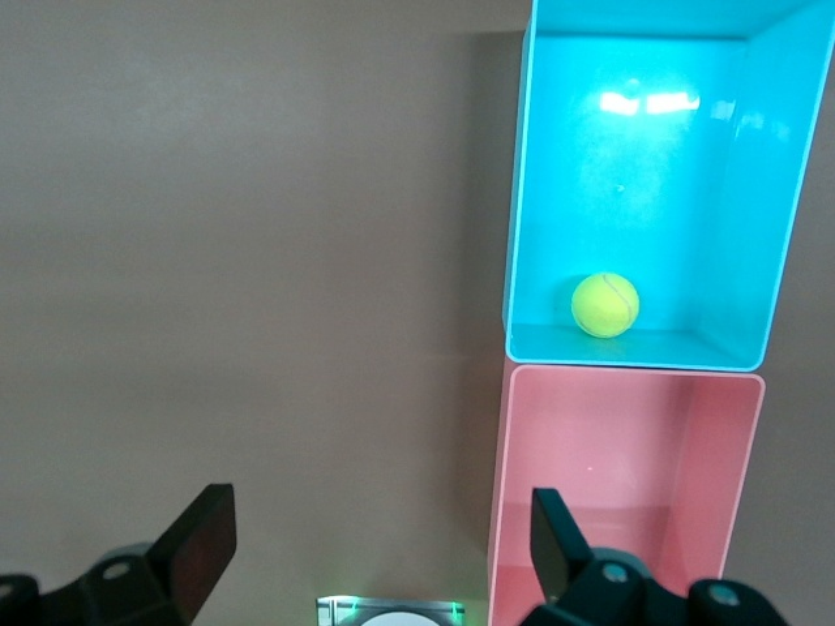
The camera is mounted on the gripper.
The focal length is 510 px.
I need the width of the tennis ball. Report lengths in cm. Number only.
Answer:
6.4
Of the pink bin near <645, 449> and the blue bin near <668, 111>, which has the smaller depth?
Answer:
blue bin
